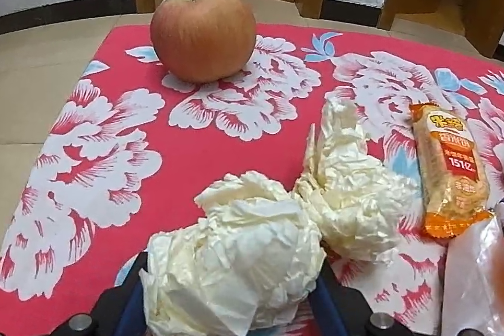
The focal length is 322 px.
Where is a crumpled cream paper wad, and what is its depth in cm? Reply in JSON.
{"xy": [234, 265], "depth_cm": 8.8}
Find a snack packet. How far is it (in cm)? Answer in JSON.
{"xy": [448, 171], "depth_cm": 14.7}
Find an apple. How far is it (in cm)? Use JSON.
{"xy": [204, 35], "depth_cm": 17.7}
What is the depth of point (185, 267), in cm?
9.3
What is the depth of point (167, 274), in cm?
9.4
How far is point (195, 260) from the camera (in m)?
0.093
